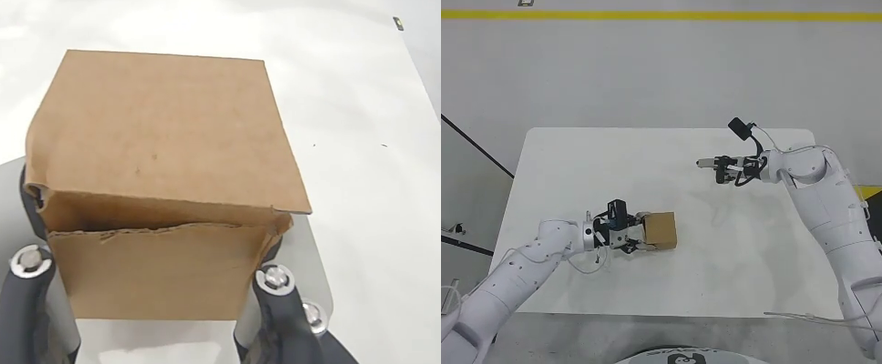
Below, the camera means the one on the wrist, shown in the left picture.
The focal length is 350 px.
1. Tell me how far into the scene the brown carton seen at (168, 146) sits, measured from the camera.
4.2 inches.
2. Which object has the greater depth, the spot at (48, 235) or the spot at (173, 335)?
The spot at (173, 335).
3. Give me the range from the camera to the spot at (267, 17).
14.8 inches.
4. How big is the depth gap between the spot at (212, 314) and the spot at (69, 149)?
1.5 inches.
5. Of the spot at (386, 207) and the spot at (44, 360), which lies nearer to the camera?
The spot at (44, 360).
